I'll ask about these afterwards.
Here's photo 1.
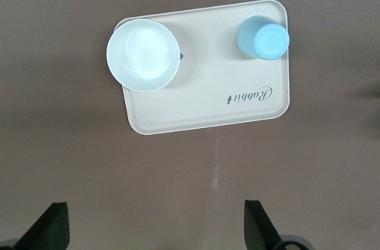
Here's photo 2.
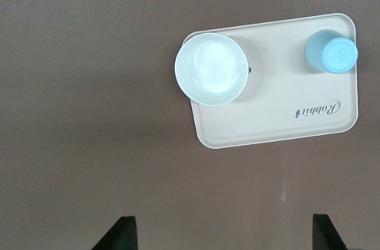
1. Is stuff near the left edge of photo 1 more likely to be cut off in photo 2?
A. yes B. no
B
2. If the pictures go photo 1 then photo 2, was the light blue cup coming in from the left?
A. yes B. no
A
